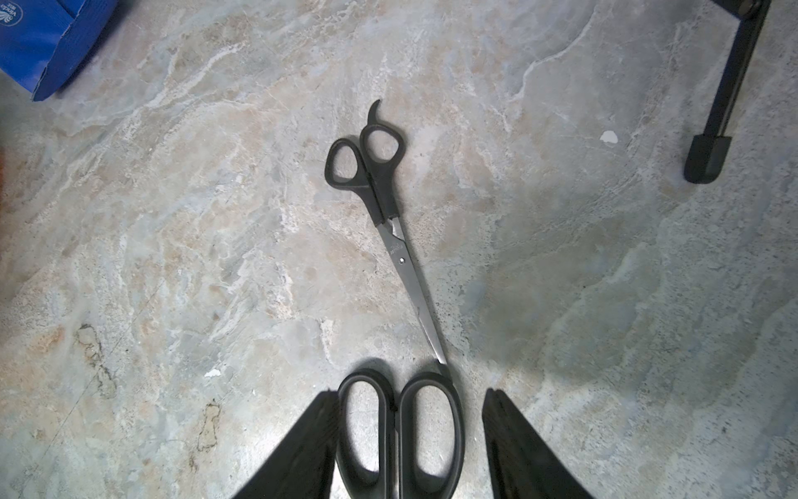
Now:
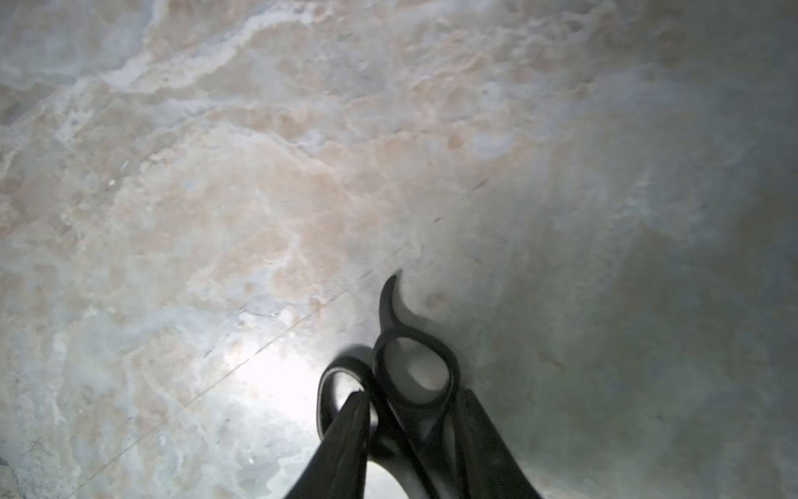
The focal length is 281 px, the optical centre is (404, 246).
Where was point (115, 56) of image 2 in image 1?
[150, 90]
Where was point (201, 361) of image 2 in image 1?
[197, 218]
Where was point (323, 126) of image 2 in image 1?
[244, 84]
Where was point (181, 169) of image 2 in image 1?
[182, 127]
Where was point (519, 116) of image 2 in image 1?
[326, 48]
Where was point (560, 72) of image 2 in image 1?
[338, 26]
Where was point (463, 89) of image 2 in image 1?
[300, 47]
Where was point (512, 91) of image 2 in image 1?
[320, 40]
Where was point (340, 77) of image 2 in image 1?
[248, 62]
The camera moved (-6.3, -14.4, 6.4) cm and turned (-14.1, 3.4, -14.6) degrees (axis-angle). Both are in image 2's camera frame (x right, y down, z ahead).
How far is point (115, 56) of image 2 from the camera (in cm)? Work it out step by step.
Match in image 1: (150, 90)
Lens distortion: small, but non-square pixels can throw off triangulation
Depth by eye ≈ 10.4 cm
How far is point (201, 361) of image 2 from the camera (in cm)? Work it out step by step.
Match in image 1: (197, 218)
Lens distortion: small
Without the rotation = (197, 218) rotated by (14.1, -3.4, 14.6) degrees = (176, 80)
Disparity in y = 80 − 361 = -281 px
Pixels from centre = 80 − 246 = -166 px
Depth = (focal length × move down − pixels from centre × move ahead) ÷ disparity = (281 × (-14.4) − (-166) × 6.4) ÷ (-281) = (-4046.4 − (-1062.4)) ÷ (-281) = -2984 ÷ (-281) = 10.6 cm
